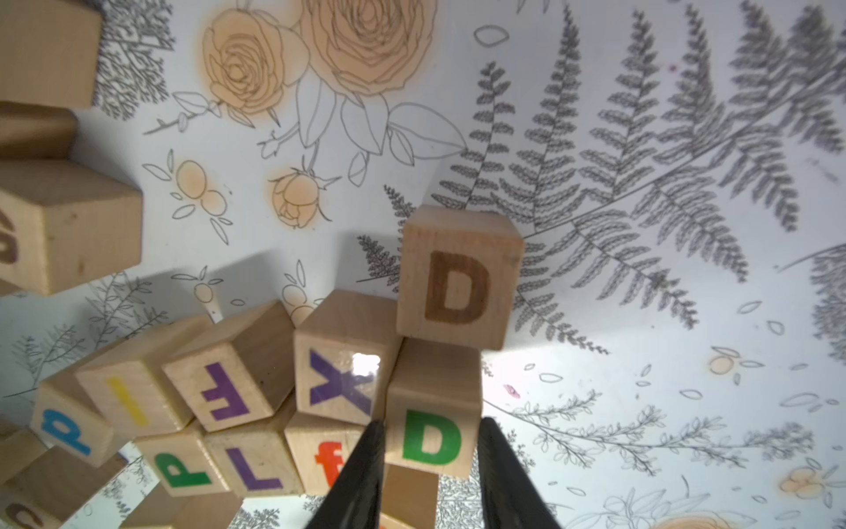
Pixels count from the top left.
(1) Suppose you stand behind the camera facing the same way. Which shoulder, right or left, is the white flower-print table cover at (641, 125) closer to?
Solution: right
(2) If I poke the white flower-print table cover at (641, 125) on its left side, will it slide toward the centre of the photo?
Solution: no
